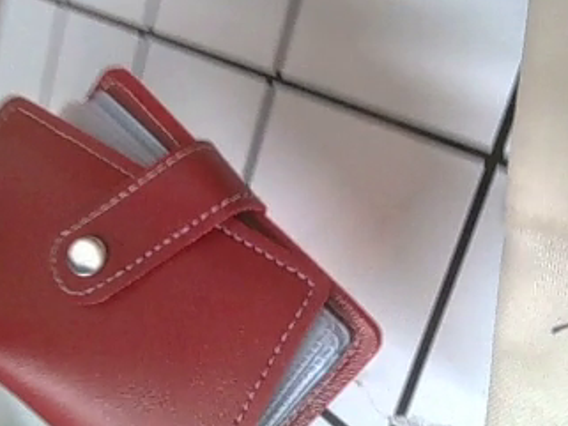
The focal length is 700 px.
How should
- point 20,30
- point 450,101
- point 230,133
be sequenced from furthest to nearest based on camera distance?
point 20,30 > point 230,133 > point 450,101

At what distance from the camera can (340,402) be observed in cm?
23.3

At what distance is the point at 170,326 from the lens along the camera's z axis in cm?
16.1

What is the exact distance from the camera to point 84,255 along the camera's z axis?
164 millimetres

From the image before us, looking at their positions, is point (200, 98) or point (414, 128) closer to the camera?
point (414, 128)

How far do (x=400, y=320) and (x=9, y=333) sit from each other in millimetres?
113

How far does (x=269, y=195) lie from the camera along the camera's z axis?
0.265 m

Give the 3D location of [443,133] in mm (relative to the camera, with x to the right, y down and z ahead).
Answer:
(47, -24, 209)

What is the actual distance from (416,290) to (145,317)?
8.8cm

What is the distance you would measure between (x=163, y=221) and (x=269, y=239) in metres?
0.025

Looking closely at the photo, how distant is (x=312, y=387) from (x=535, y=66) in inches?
3.59

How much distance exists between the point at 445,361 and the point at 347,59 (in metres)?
0.104

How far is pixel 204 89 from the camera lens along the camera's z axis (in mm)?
299

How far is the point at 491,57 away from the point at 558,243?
0.066m

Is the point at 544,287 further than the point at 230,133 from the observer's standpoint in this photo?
No

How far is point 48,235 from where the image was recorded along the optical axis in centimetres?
17.3

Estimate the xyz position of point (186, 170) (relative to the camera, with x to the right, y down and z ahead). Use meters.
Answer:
(-0.023, -0.010, 0.166)

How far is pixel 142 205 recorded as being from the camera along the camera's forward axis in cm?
16.5

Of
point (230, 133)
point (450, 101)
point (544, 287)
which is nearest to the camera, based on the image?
point (544, 287)

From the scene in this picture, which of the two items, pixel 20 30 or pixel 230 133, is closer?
pixel 230 133

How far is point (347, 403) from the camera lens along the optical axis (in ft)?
0.755

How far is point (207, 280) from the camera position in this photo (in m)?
0.161

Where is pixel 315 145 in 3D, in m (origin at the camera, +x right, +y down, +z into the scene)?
(0.011, -0.024, 0.248)
